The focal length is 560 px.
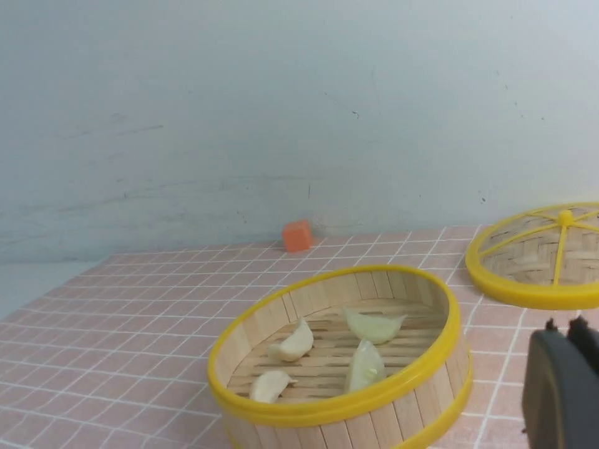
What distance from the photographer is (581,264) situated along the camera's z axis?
550 millimetres

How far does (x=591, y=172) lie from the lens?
0.650 metres

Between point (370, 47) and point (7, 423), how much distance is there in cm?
60.9

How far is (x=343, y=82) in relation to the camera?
0.753 meters

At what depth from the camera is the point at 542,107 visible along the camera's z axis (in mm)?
646

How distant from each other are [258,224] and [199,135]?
16.8 centimetres

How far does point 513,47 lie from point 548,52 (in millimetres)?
38

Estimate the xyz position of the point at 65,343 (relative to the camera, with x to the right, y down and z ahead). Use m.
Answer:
(-0.326, 0.166, 0.817)

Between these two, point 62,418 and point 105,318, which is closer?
point 62,418

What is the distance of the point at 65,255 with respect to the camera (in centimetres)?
121.5

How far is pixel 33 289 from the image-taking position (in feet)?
3.625

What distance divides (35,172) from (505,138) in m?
0.880

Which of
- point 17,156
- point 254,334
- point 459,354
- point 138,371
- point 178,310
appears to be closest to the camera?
point 459,354

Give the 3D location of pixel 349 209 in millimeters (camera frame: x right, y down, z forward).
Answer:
(75, -22, 839)

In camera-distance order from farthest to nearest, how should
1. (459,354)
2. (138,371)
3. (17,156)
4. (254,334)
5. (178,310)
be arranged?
(17,156)
(178,310)
(138,371)
(254,334)
(459,354)

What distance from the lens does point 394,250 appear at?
0.752 metres

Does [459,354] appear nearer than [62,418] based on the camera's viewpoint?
Yes

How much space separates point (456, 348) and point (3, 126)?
99.3cm

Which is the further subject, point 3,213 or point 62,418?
point 3,213

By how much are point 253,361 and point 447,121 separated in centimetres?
39.0

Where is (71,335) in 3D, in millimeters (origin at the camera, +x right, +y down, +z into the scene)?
(-325, 159, 836)

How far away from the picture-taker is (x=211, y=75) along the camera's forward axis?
847mm

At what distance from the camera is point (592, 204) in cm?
64.3
